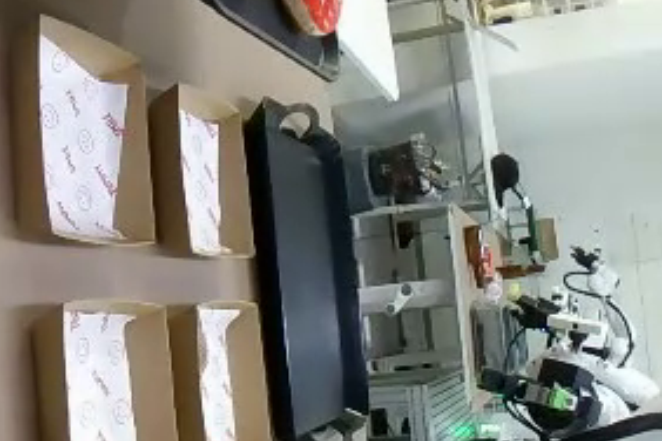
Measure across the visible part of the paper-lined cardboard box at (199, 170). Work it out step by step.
Physical span ≈ 14.8 cm
Edges: (193, 89), (206, 255)
Span in pixels = √((206 - 193)² + (255 - 89)²) = 167 px
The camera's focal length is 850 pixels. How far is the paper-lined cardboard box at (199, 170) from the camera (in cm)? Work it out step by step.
Depth = focal length × physical span / span in pixels = 850 × 14.8 / 167 = 75.3 cm
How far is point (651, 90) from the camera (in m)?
4.344
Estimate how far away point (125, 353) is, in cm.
60.6
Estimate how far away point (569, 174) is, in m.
4.571
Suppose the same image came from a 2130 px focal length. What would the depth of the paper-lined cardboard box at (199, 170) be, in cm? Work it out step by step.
Depth = focal length × physical span / span in pixels = 2130 × 14.8 / 167 = 188.8 cm
